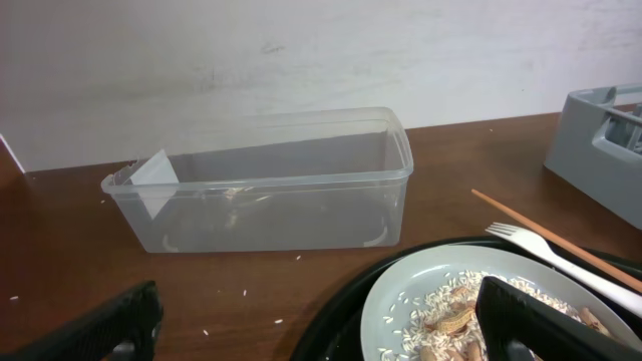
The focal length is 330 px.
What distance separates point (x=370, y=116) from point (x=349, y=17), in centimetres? 19.7
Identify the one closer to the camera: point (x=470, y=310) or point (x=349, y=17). point (x=470, y=310)
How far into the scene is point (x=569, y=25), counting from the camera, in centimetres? 54.9
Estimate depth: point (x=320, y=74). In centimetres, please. 56.7
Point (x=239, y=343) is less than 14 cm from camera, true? no
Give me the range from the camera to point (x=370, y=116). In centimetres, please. 44.0
